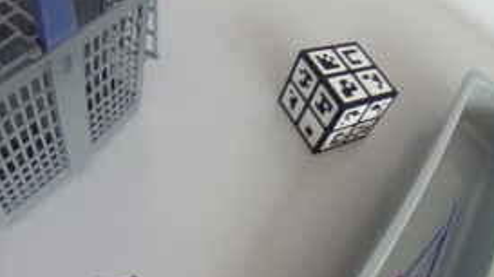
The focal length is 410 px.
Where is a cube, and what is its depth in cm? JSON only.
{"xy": [337, 95], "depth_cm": 28.7}
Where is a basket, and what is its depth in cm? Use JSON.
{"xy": [17, 105], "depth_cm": 16.9}
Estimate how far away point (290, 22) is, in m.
0.414
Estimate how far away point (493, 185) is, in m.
0.351
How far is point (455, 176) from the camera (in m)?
0.365
